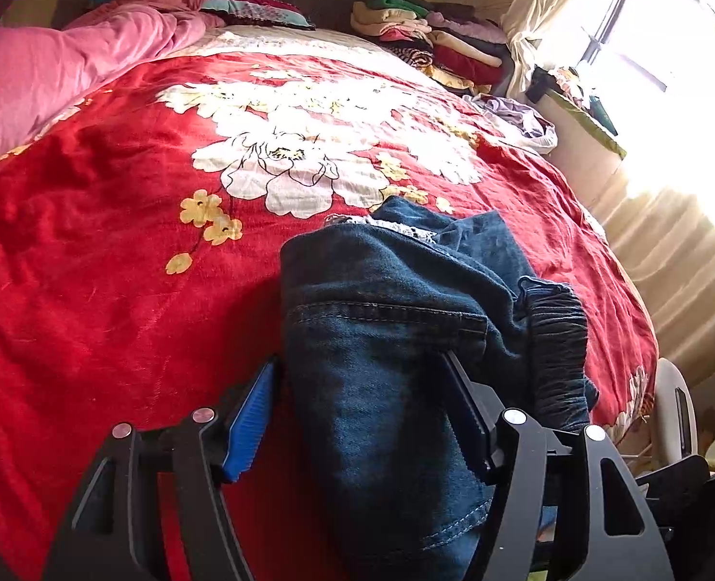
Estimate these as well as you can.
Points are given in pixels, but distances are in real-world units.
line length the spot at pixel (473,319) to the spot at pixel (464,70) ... 74.1 inches.
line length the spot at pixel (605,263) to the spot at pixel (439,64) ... 62.6 inches.
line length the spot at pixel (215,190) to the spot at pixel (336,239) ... 4.3 inches.
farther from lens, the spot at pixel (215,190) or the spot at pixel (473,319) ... The spot at pixel (215,190).
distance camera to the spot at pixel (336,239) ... 5.0 inches.
